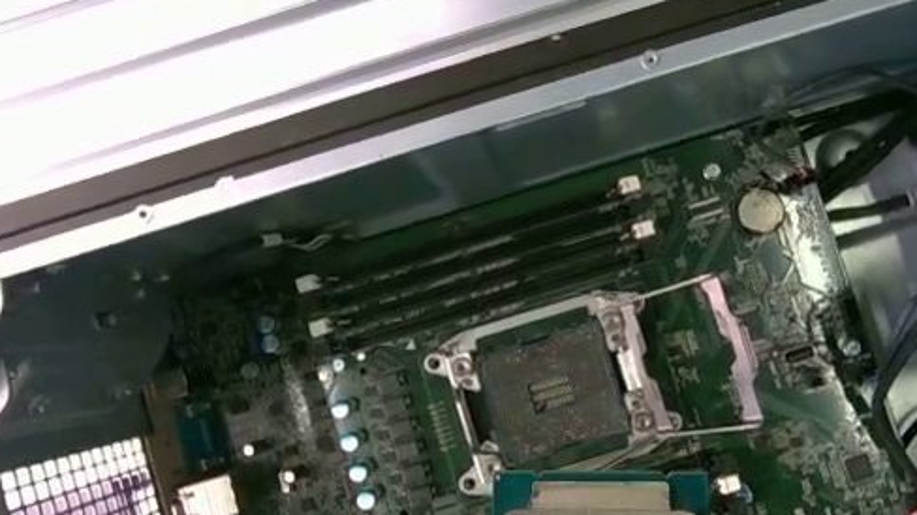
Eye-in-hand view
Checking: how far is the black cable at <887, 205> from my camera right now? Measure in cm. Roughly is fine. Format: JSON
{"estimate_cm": 35}

